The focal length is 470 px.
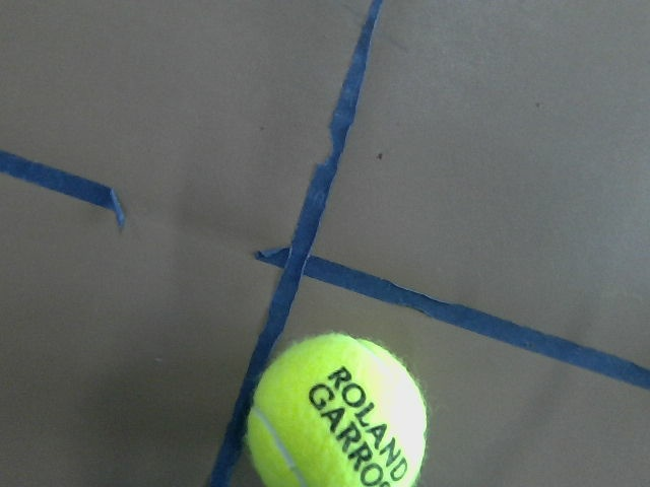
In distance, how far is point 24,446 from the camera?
230mm

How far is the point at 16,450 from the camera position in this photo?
23.0cm

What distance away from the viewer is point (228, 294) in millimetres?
225

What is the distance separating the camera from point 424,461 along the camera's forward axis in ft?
0.742

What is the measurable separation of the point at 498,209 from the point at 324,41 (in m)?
0.114

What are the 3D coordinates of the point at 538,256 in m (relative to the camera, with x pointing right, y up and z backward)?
(0.101, -0.007, -0.221)

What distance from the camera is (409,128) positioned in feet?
0.721

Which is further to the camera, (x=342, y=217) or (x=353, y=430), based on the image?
(x=342, y=217)

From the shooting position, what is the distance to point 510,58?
0.218 meters

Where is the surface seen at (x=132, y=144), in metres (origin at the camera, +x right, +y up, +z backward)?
(-0.092, 0.046, -0.223)

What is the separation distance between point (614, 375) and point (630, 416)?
0.84 inches

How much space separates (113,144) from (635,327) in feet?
0.862

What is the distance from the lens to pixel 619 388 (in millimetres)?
223

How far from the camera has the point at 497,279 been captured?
222 mm

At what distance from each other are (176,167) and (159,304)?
0.217 ft

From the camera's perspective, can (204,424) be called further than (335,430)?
Yes

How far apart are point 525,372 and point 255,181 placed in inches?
6.21

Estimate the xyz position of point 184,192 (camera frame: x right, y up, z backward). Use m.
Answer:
(-0.067, 0.024, -0.223)

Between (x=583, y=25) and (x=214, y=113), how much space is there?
177 mm

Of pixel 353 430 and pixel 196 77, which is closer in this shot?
pixel 353 430

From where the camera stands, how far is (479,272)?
0.222 m
